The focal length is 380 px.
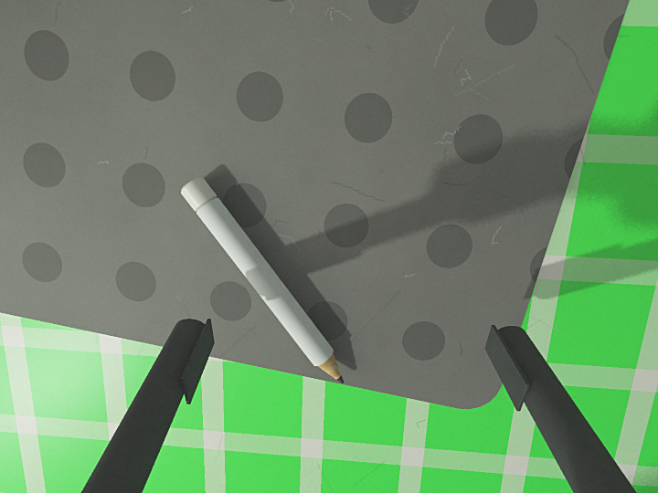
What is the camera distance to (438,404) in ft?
0.572

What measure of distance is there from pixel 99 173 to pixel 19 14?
2.63 inches

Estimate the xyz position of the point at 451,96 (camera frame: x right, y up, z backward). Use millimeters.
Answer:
(47, 58, -145)

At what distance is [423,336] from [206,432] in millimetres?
116

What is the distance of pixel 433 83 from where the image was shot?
0.475ft

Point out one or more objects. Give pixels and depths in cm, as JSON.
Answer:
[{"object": "pen", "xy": [260, 275], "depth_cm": 15.5}]

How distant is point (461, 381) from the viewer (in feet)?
0.559

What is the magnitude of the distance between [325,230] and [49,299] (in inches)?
5.24

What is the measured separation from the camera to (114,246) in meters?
0.167

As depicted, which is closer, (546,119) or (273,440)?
(546,119)

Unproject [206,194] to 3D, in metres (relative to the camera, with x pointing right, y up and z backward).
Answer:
(-0.049, 0.021, -0.150)

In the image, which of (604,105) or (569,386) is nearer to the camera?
(604,105)

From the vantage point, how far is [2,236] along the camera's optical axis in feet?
0.557

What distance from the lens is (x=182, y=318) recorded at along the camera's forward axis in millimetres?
173

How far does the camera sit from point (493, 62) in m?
0.142

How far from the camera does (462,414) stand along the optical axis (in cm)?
17.5

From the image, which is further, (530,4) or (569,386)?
(569,386)

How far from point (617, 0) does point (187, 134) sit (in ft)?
0.552
